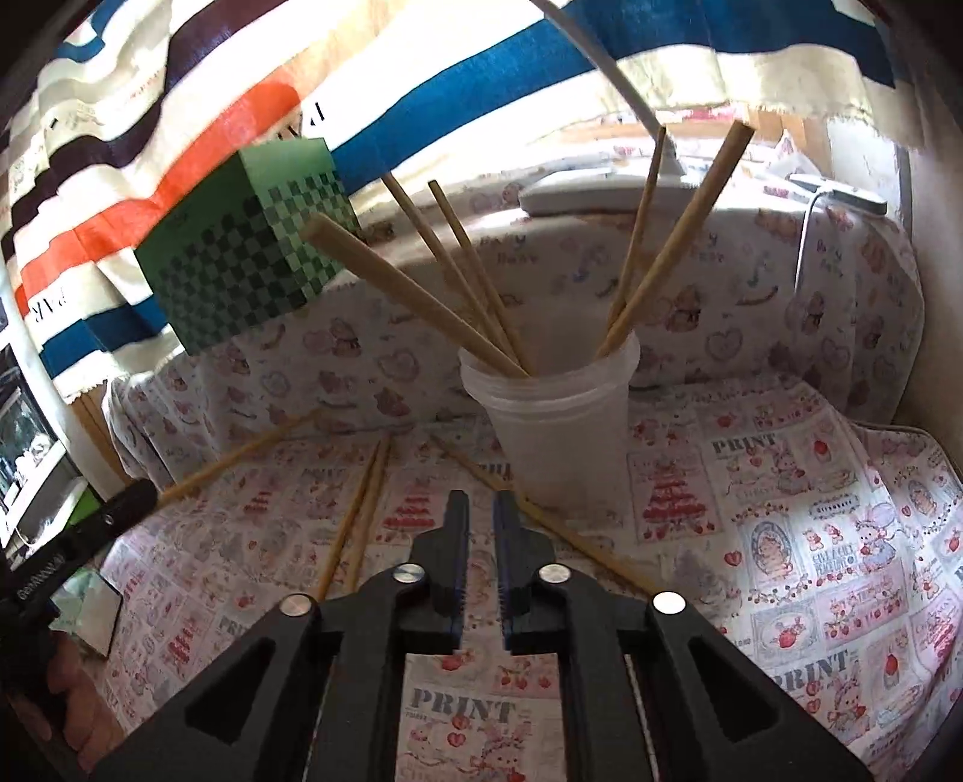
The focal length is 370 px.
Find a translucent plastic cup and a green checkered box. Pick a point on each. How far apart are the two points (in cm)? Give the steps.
Translucent plastic cup: pixel (560, 424), depth: about 17.4 cm
Green checkered box: pixel (226, 264), depth: about 21.9 cm
Offset in the image plane: about 26.1 cm
Depth offset = 21.9 - 17.4 = 4.5 cm
Distance = sqrt(offset in the image plane^2 + depth offset^2) = sqrt(26.1^2 + 4.5^2) = 26.5 cm
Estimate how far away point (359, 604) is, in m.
0.07
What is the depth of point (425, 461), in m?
0.29
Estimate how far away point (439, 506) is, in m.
0.25
